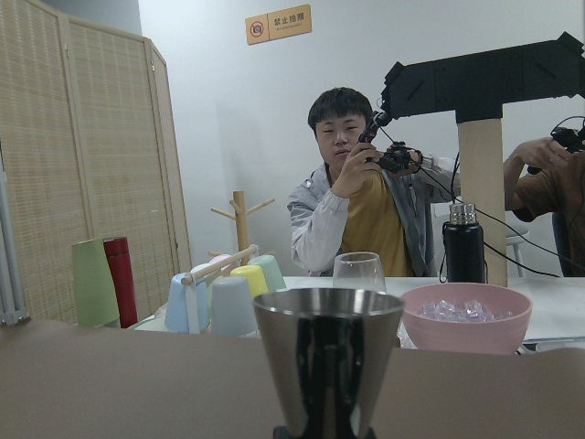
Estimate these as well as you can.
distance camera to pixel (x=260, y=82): 8 feet
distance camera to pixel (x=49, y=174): 5 feet
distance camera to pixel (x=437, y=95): 3 feet
